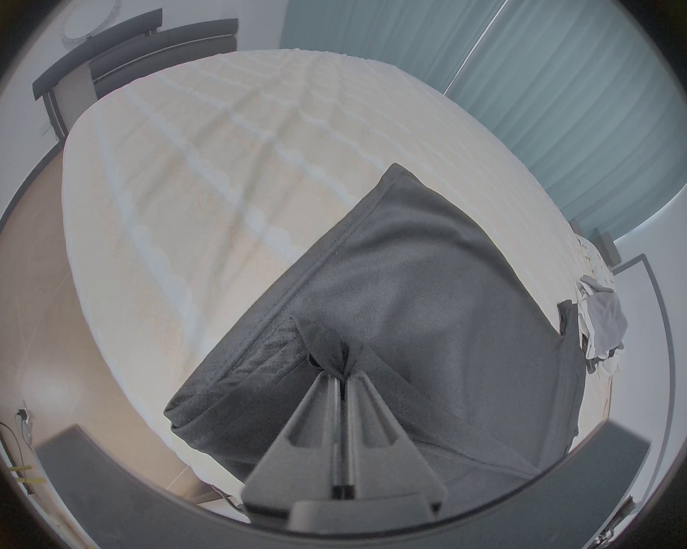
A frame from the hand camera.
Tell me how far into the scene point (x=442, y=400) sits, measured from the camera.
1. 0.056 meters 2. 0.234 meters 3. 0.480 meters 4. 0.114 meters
4
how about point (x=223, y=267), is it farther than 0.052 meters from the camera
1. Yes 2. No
1
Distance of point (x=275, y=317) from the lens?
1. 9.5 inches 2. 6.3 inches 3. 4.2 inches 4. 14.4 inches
3
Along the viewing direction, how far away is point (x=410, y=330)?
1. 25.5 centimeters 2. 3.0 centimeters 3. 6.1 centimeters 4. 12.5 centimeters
4
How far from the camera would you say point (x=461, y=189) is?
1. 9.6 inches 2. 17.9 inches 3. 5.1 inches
1
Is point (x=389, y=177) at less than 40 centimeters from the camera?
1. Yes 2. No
1
